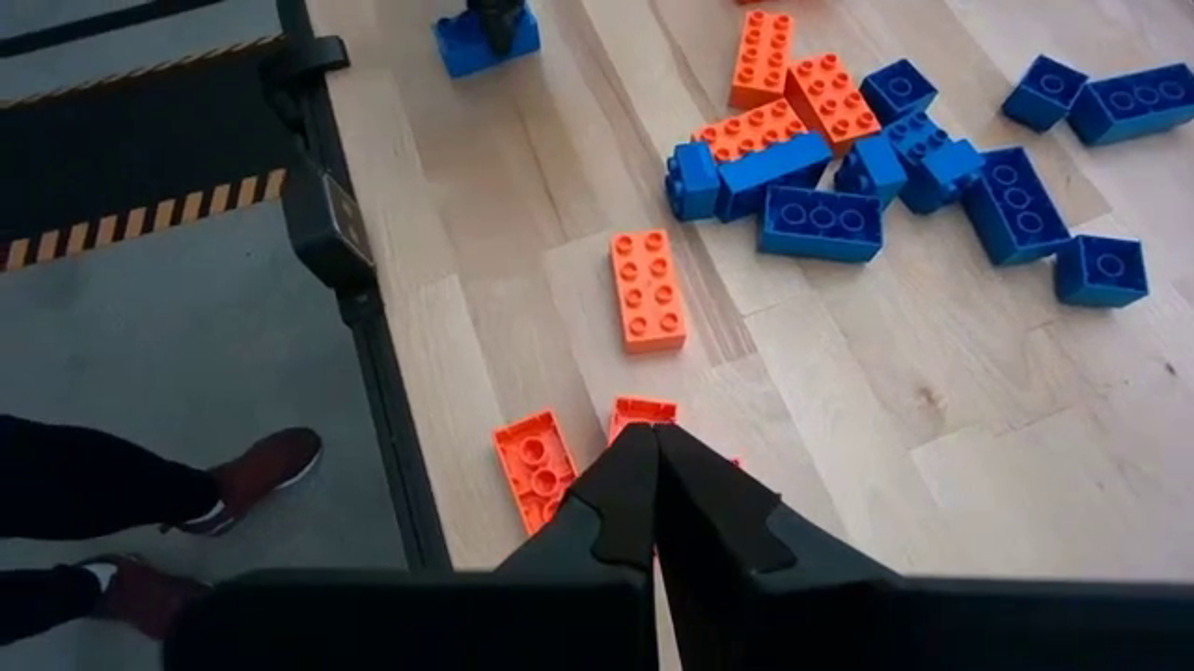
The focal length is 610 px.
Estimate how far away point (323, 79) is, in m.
0.41
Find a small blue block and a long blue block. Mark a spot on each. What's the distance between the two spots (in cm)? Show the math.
Small blue block: pixel (1101, 280), depth ≈ 31.9 cm
Long blue block: pixel (1133, 105), depth ≈ 35.7 cm
Offset in the image plane ≈ 11.9 cm
Depth offset = 35.7 − 31.9 = 3.8 cm
Total distance = √(offset in the image plane² + depth offset²) = √(11.9² + 3.8²) = 12.5 cm
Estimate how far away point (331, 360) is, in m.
1.19
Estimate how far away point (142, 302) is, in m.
1.26
